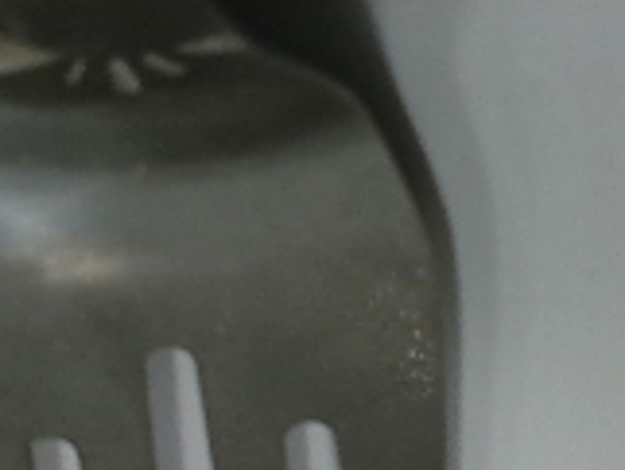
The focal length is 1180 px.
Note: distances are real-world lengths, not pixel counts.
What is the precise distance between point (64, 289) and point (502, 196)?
0.107 ft

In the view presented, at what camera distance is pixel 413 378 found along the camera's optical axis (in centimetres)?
9.2

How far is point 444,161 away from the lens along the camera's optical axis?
8.7 cm

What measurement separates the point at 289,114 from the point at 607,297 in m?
0.03

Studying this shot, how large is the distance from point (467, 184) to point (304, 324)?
16mm

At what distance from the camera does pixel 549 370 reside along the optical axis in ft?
0.31

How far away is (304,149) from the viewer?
0.08 m

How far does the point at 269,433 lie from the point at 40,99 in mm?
34

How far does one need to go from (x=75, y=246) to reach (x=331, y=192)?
18mm

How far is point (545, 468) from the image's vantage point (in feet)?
0.33

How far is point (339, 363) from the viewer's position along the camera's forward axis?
0.300 ft

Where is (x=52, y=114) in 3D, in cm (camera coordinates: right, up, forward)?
(-1.7, 0.8, 7.6)

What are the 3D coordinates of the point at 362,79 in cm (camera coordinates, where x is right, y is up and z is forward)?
(0.4, 1.1, 8.4)

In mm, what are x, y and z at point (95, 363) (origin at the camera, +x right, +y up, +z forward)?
(-16, -9, 88)

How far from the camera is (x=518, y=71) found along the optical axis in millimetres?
84

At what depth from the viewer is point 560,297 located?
9.2cm

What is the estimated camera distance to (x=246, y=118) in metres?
0.08
